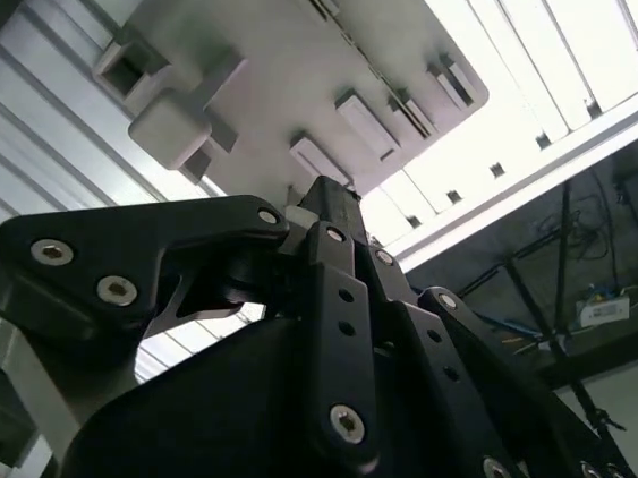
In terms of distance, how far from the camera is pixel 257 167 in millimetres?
360

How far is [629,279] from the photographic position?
1.450m

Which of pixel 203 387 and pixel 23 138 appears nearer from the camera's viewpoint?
pixel 203 387

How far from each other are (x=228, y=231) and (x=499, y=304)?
5.013 ft

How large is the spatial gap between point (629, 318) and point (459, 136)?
1553 mm

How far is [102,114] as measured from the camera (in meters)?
0.344

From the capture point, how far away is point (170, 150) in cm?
20.7

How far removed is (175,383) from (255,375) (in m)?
0.014

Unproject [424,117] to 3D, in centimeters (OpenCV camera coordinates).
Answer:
(7.5, -8.8, 32.3)

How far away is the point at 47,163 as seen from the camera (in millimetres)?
367

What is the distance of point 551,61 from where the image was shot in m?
0.323

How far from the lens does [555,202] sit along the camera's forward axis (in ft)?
4.286

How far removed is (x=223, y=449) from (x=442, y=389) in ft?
0.129

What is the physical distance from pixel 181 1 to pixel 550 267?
139.3 cm

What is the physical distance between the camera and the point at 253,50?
311 mm

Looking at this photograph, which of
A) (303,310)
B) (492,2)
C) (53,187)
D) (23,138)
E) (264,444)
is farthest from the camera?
(53,187)

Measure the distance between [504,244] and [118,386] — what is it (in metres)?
1.442

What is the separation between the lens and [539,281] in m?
1.432

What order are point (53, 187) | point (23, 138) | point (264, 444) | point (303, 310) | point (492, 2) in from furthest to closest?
point (53, 187) > point (23, 138) > point (492, 2) > point (303, 310) > point (264, 444)

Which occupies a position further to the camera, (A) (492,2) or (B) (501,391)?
(A) (492,2)

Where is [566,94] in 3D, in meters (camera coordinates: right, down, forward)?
(0.184, -0.108, 0.336)

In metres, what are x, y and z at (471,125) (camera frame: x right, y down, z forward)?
(0.118, -0.088, 0.350)

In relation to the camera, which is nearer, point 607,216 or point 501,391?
point 501,391
